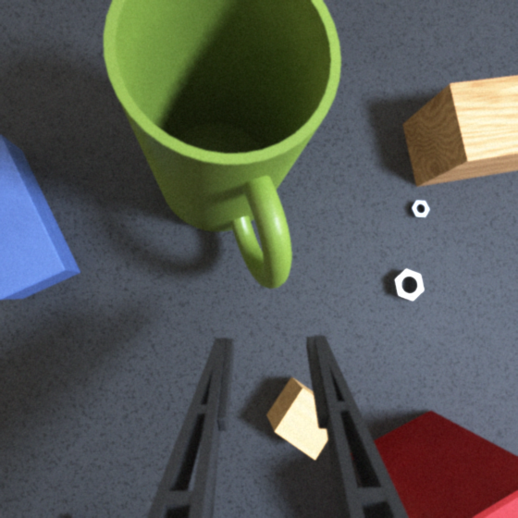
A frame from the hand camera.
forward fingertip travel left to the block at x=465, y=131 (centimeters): 10.4
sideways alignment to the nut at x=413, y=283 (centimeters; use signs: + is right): 8.9
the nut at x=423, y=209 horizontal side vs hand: right
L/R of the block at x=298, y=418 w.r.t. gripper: right
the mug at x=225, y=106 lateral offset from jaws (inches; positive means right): -0.9
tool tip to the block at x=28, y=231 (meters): 0.133
